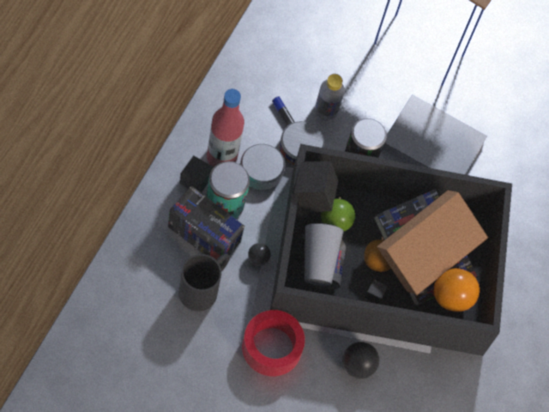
Operator: Report the depth value at the point at (x=86, y=162).
Robot: 3.45 meters
Operator: Along the viewing direction, how far away is the point at (x=402, y=37)?
Robot: 2.94 meters
Operator: Could you estimate how far the can at (x=229, y=187) is from the camera?
Robot: 2.62 meters
Operator: how far between the can at (x=229, y=187) and the box at (x=432, y=242)
Robot: 0.38 meters
Operator: Please report the distance between the lens and the box at (x=432, y=242).
Robot: 2.58 meters
Operator: What's the distance to the ball at (x=259, y=254) from the camera position?
Robot: 2.65 meters
Operator: Find the depth of the point at (x=165, y=149).
Robot: 2.77 meters
Operator: Say the depth of the point at (x=2, y=291).
Robot: 3.29 meters
